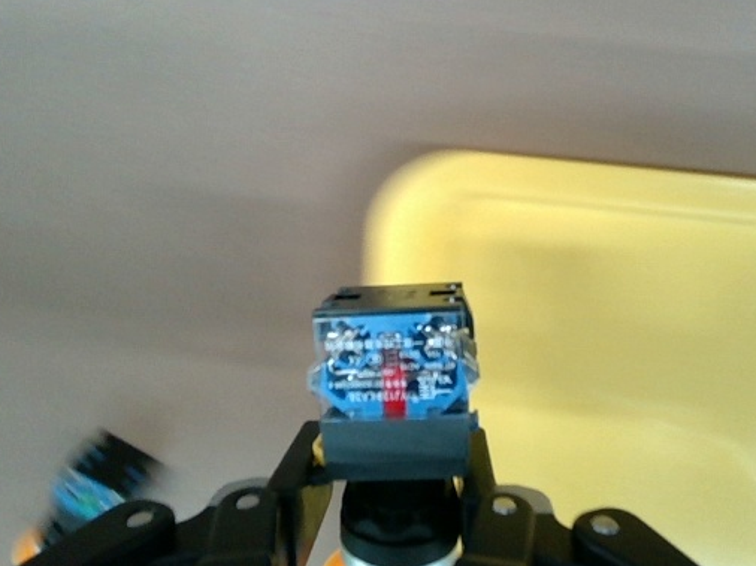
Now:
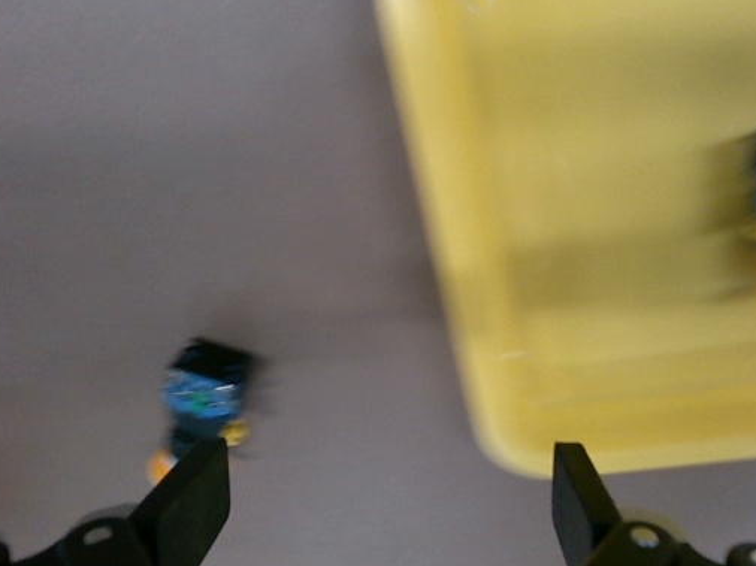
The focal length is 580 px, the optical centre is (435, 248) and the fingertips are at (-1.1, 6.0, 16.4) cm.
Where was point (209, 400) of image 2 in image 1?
[95, 503]
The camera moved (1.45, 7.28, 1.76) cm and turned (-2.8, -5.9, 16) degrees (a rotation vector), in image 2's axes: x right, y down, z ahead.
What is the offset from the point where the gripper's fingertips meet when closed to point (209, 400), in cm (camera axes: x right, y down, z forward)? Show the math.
In image 1: (95, 503)
Lens distortion: small
Corrected for the turn = (95, 503) rotated by (2.8, 5.9, -16) degrees = (249, 529)
Parallax in y = 529 - 400 = 129 px
Pixels from centre = 529 - 248 = 281 px
Depth = (focal length * move down - pixels from centre * move ahead) / parallax = (580 * 7.28 - 281 * 1.76) / 129 = (4222.4 - 494.56) / 129 = 3727.84 / 129 = 28.9 cm
Right of the camera = (x - centre x) * depth / focal length = (209 - 435) * 28.9 / 580 = -11.3 cm
Down from the camera = (y - centre y) * depth / focal length = (400 - 248) * 28.9 / 580 = 7.6 cm
Offset = (right, down, depth) - fingertips = (-11.3, 7.6, 28.9) - (-1.1, 6.0, 16.4) = (-10.2, 1.6, 12.5) cm
If I closed now, would that point be between the fingertips? no
